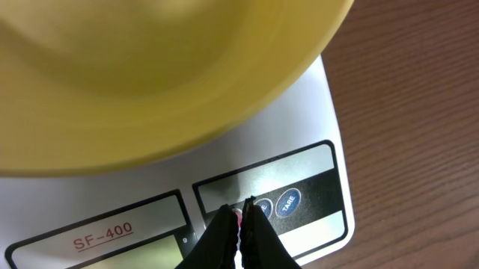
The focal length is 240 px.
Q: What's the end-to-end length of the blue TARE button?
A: ~1.5 centimeters.
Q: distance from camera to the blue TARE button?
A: ~11.5 centimeters.
